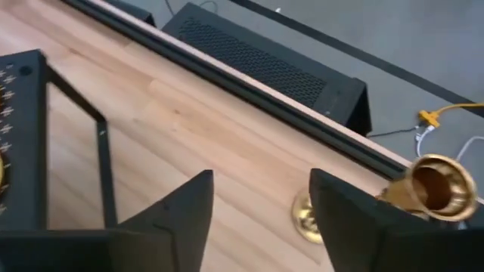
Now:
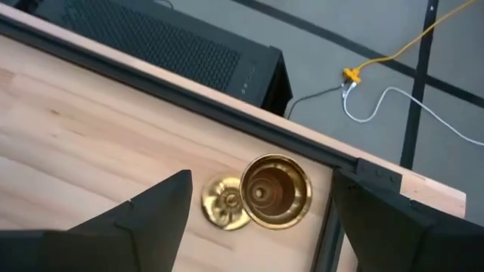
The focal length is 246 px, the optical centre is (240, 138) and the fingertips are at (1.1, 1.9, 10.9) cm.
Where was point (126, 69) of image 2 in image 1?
[242, 84]
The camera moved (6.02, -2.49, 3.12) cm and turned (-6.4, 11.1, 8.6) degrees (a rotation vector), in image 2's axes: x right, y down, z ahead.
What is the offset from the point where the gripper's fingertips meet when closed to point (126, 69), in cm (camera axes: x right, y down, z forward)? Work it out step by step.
Match in image 1: (242, 84)
Lens distortion: small
With the camera's turn undone = (242, 84) rotated by (6.4, -11.1, -8.6) degrees = (182, 57)
Shift in x = 182 - 126 = 56 px
Pixels from centre = 182 - 240 = -58 px
Depth = (focal length · move right - pixels from centre · move ahead) / shift = (246 · 6.02 - (-58) · 3.12) / 56 = (1480.92 - (-180.96)) / 56 = 1661.88 / 56 = 29.7 cm
Right of the camera = (x - centre x) · depth / focal length = (126 - 240) · 29.7 / 246 = -13.8 cm
Down from the camera = (y - centre y) · depth / focal length = (69 - 138) · 29.7 / 246 = -8.3 cm
Offset = (right, down, depth) - fingertips = (-13.8, -8.3, 29.7) - (1.1, 1.9, 10.9) = (-14.9, -10.2, 18.8) cm
Between the fingers? no
